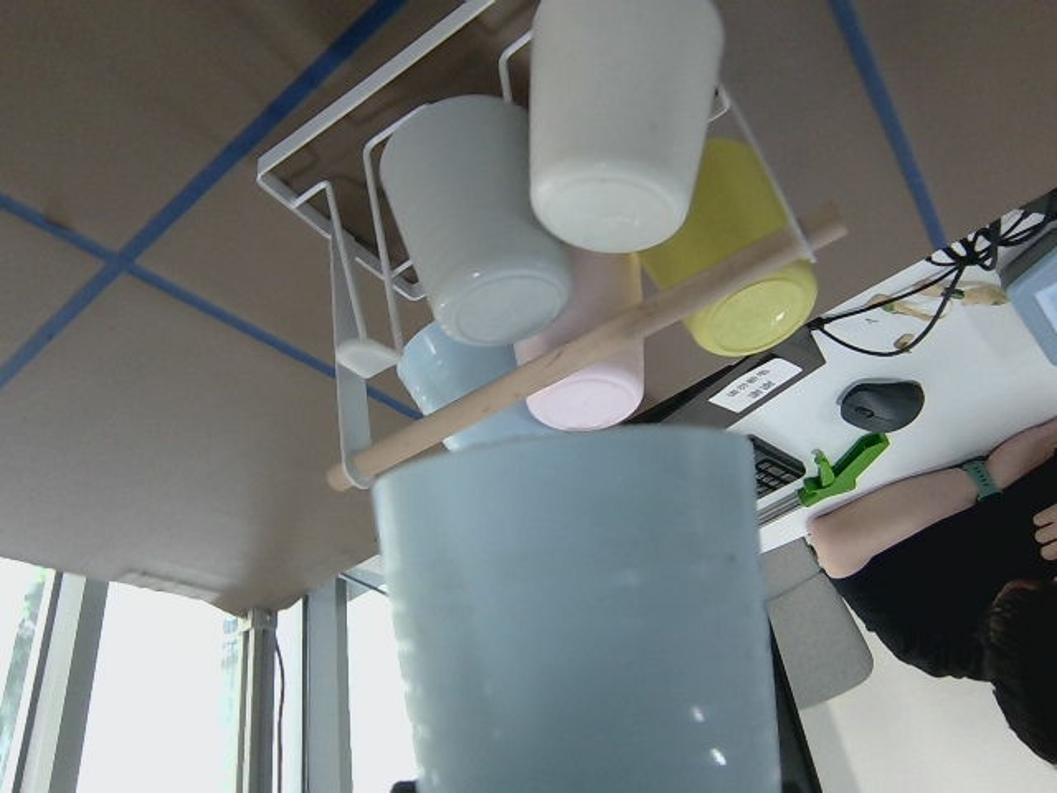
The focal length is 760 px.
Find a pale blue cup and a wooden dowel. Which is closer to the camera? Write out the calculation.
Pale blue cup: at (573, 579), depth ≈ 9.8 cm
Wooden dowel: at (753, 263), depth ≈ 28.4 cm
Compare the depths: 9.8 < 28.4
Closer to the camera: pale blue cup
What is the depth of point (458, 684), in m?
0.10
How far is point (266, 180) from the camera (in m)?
0.42
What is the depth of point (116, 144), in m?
0.39
